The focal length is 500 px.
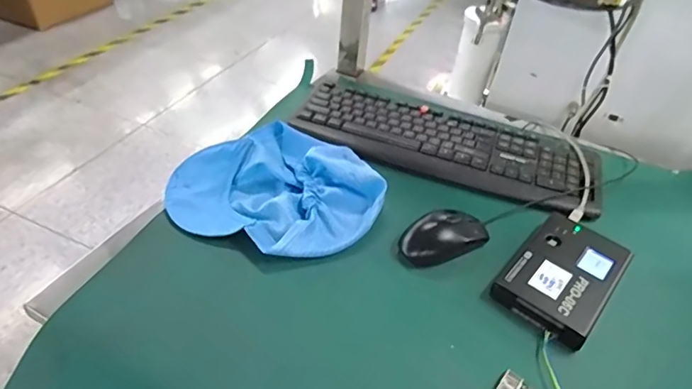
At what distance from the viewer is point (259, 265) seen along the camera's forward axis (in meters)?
0.547

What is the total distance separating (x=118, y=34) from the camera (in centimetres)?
249.5

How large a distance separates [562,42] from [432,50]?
1.936 m

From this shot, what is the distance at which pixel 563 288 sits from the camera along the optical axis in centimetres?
52.1

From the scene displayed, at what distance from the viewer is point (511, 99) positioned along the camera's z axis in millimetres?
943

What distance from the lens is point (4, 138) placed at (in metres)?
1.769

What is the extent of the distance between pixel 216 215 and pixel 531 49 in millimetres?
621

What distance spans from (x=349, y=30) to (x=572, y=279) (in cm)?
55.2

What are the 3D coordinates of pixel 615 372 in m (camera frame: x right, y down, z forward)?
(0.259, 0.171, 0.479)

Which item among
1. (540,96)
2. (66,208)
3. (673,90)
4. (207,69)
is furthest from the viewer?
(207,69)

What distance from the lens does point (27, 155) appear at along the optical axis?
1717mm

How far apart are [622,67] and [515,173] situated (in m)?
0.331

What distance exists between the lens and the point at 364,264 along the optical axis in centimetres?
55.7

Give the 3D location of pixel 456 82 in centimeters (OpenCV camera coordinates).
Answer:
(45.9, -46.5, 207.7)

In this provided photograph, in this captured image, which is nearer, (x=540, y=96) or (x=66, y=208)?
(x=540, y=96)

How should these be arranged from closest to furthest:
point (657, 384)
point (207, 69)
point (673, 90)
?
point (657, 384), point (673, 90), point (207, 69)

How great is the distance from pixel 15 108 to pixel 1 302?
0.928 metres

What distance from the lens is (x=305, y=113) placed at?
0.739 meters

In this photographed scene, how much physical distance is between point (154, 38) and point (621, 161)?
7.384ft

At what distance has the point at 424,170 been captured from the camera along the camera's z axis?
2.205 ft

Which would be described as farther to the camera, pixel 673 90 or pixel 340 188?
pixel 673 90

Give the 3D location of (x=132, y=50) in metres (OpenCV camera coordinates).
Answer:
(-0.990, -0.667, 2.318)
